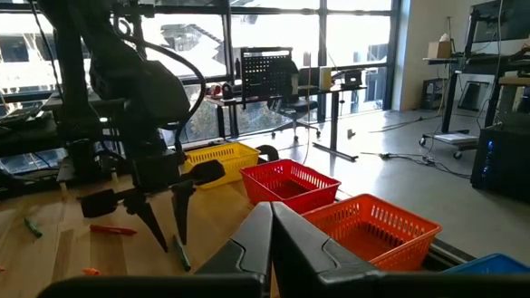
Is less or more of the orange bin at (386, 235) found on the photo's right half than on its left half?
Answer:
More
To push the orange bin at (386, 235) off the farther of the photo's left and right edges, which side of it do I poke, left or right?
Answer:
Right
